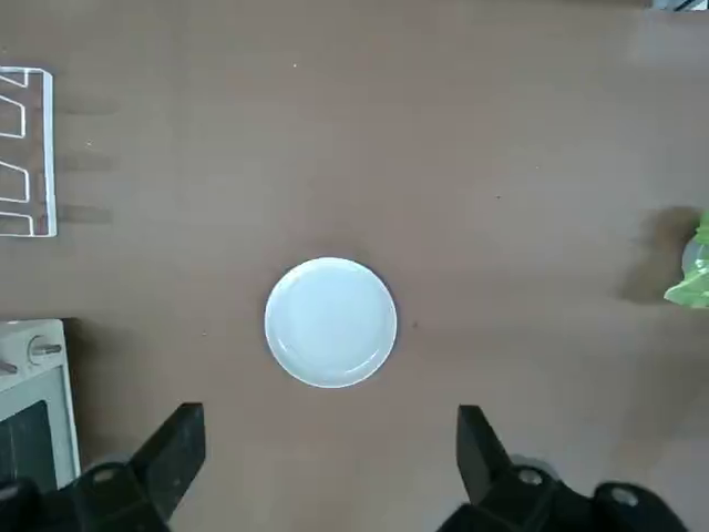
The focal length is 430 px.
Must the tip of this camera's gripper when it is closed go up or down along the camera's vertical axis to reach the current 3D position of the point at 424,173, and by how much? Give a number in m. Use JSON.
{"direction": "up", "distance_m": 0.189}

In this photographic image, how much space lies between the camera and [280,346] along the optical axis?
0.614 m

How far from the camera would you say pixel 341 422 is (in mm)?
635

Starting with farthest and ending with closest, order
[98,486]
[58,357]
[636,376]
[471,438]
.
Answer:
[636,376], [58,357], [471,438], [98,486]

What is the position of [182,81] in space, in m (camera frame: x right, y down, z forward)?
(-0.242, -0.266, 0.594)

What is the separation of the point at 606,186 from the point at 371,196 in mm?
334

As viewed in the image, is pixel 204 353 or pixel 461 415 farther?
pixel 204 353

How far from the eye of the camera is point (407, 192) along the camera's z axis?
1.990 feet

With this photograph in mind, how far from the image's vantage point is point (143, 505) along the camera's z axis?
0.080m

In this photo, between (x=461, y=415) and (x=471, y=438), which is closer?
(x=471, y=438)

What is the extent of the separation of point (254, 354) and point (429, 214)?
323mm

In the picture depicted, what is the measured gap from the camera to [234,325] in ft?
2.044

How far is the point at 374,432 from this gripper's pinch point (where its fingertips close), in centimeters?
51.7

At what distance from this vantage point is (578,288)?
2.027 ft

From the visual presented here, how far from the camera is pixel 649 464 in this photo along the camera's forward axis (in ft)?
2.101

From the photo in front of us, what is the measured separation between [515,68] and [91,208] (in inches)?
24.79

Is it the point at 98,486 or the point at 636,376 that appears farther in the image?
the point at 636,376

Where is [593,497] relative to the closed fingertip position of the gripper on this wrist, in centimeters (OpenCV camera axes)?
(6.2, 0.0, -6.0)

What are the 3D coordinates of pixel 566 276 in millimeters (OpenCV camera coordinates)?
(303, 6, 616)

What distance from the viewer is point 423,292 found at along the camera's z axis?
61.9 cm

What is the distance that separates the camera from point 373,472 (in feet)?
2.107

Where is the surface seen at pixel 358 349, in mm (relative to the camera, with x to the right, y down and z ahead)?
(3, 111, 616)

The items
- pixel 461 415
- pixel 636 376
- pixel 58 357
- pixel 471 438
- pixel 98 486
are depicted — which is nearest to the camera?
pixel 98 486

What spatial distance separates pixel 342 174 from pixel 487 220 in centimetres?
21.5

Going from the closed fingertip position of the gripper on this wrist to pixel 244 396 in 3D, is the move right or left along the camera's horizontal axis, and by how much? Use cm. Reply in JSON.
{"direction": "left", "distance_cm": 15.7}

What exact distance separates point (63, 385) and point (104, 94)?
0.409 meters

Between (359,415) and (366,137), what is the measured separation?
1.313 ft
